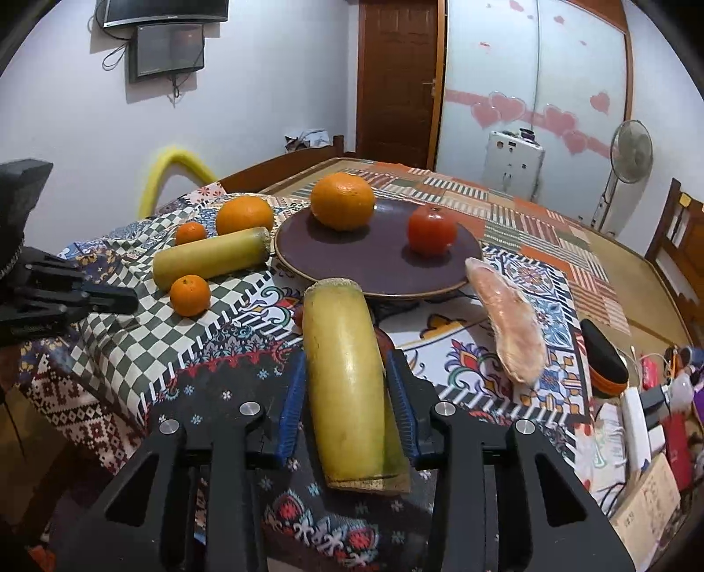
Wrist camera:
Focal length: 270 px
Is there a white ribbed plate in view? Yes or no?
No.
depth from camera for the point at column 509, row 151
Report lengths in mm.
Around 1257 mm.
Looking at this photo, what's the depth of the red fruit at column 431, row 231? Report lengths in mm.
Around 223 mm.
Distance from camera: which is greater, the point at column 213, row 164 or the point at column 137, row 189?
The point at column 213, row 164.
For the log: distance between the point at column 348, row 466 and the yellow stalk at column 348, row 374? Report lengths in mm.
Around 40 mm.
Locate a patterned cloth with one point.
column 132, row 352
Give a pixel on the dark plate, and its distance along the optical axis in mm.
column 379, row 264, 238 mm
